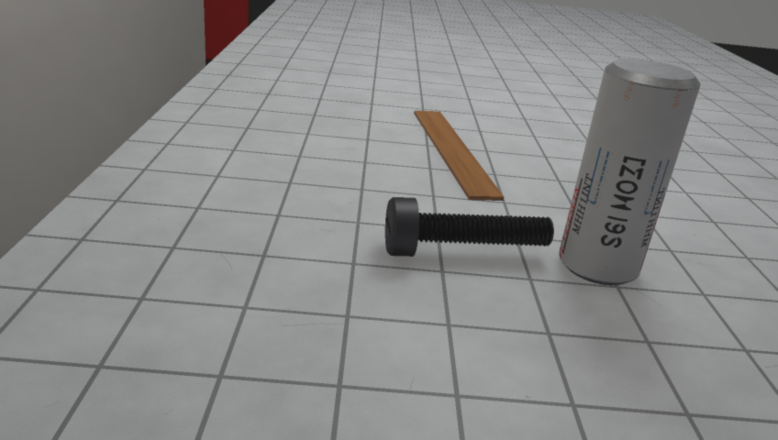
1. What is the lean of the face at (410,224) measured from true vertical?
33 deg
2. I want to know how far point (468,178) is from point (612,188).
170 mm
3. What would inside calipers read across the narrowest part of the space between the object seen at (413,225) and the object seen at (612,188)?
8 mm
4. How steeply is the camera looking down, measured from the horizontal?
27 deg
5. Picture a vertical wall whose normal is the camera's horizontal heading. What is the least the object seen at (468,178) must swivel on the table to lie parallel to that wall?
80 deg
